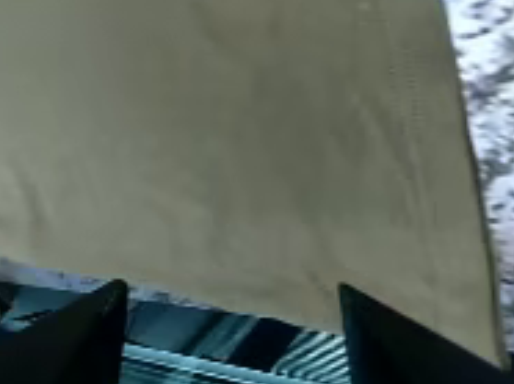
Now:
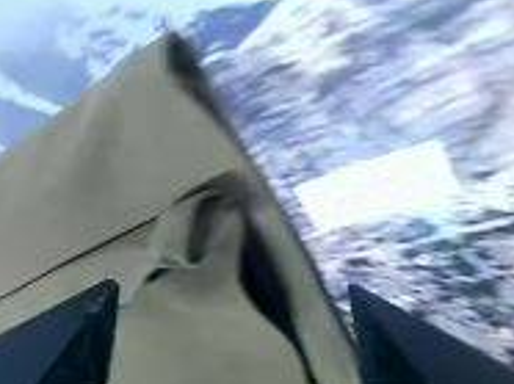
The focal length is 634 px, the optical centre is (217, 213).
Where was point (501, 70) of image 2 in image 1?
out of view
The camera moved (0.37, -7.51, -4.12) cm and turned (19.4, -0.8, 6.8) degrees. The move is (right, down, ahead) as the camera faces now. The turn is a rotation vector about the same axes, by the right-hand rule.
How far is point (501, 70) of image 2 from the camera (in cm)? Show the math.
Match in image 1: out of view, so can't triangulate
Estimated depth ~ 21.2 cm
